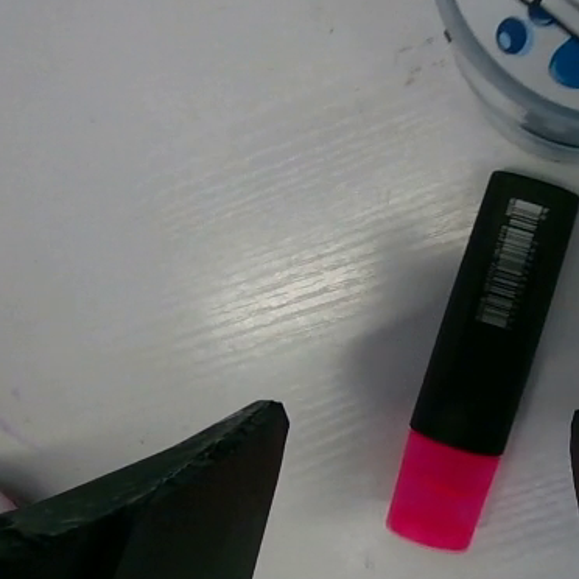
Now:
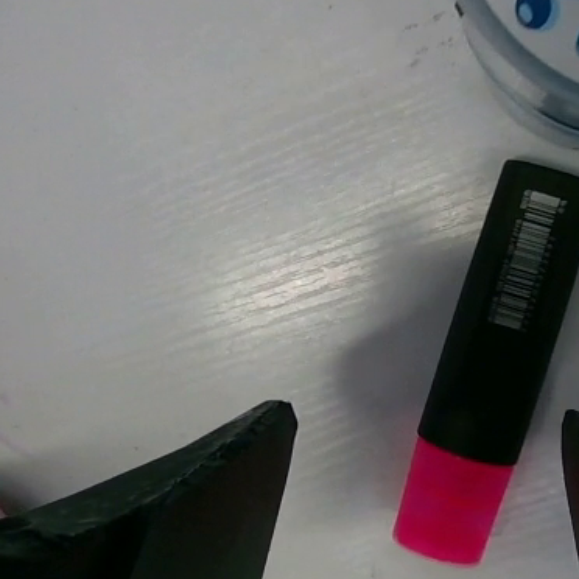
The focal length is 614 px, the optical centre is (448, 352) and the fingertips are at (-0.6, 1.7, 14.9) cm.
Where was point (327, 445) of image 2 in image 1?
[326, 438]
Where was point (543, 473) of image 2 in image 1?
[529, 466]
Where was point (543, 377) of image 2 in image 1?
[528, 372]
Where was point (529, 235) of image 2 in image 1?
[514, 240]
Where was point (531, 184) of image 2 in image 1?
[516, 193]
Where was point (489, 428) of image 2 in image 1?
[478, 421]
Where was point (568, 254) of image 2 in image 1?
[551, 257]
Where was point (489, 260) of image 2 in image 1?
[477, 263]
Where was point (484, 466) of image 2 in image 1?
[473, 457]
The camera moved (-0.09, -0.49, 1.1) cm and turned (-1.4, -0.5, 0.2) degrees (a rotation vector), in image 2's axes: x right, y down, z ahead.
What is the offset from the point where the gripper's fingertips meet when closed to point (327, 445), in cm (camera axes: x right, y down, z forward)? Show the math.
Match in image 1: (326, 438)
Lens distortion: small
With the camera's turn undone = (326, 438) rotated by (1.4, 0.5, -0.2) degrees = (332, 423)
Parallax in y = 423 - 445 = -22 px
Pixels from centre = 423 - 352 = 71 px
Depth = (focal length * move down - pixels from centre * move ahead) / parallax = (614 * (-0.49) - 71 * 1.1) / (-22) = (-300.86 - 78.1) / (-22) = -378.96 / (-22) = 17.2 cm
Right of the camera = (x - centre x) * depth / focal length = (327 - 448) * 17.2 / 614 = -3.4 cm
Down from the camera = (y - centre y) * depth / focal length = (445 - 352) * 17.2 / 614 = 2.6 cm
Offset = (right, down, depth) - fingertips = (-3.4, 2.6, 17.2) - (-0.6, 1.7, 14.9) = (-2.8, 0.9, 2.3) cm
Would closing now pinch that exact spot? no
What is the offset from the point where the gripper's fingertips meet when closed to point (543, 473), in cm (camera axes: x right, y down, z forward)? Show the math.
Match in image 1: (529, 466)
Lens distortion: small
With the camera's turn undone = (529, 466) rotated by (1.4, 0.5, -0.2) degrees = (534, 450)
Parallax in y = 450 - 473 = -23 px
Pixels from centre = 450 - 352 = 98 px
Depth = (focal length * move down - pixels from centre * move ahead) / parallax = (614 * (-0.49) - 98 * 1.1) / (-23) = (-300.86 - 107.8) / (-23) = -408.66 / (-23) = 17.8 cm
Right of the camera = (x - centre x) * depth / focal length = (543 - 448) * 17.8 / 614 = 2.8 cm
Down from the camera = (y - centre y) * depth / focal length = (473 - 352) * 17.8 / 614 = 3.5 cm
Offset = (right, down, depth) - fingertips = (2.8, 3.5, 17.8) - (-0.6, 1.7, 14.9) = (3.4, 1.8, 2.9) cm
Would closing now pinch that exact spot? no
